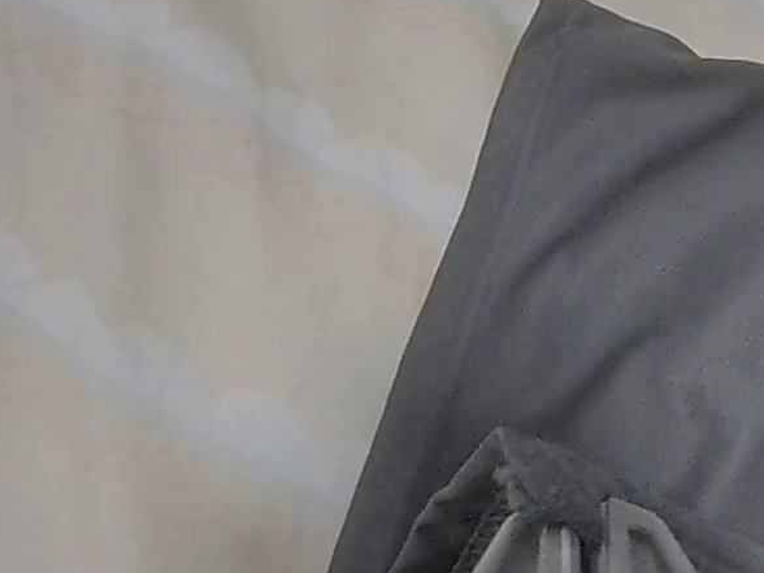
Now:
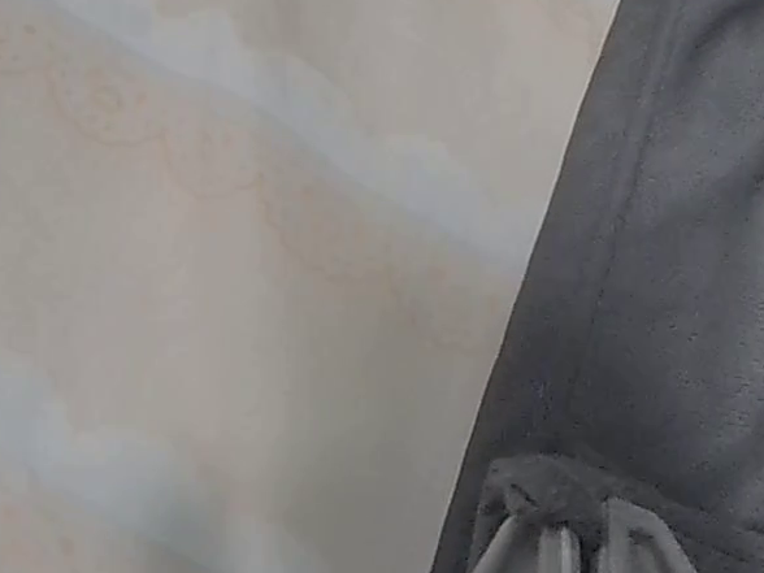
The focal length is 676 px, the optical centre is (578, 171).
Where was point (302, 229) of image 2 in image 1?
[158, 478]
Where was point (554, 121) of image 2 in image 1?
[378, 368]
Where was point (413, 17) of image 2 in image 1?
[253, 276]
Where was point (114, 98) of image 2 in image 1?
[6, 361]
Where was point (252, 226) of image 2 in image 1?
[118, 476]
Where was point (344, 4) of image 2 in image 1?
[193, 268]
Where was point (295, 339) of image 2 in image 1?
[155, 571]
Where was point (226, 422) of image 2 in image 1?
out of view
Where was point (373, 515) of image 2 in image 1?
out of view
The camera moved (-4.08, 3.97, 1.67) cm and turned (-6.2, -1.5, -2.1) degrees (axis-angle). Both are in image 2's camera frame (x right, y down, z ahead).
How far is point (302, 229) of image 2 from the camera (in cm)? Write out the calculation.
Same point in image 1: (158, 478)
Lens distortion: too large to triangulate
Estimated depth ≈ 11.9 cm
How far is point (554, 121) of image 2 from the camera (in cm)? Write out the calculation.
Same point in image 1: (378, 368)
Lens distortion: too large to triangulate
Estimated depth ≈ 14.7 cm
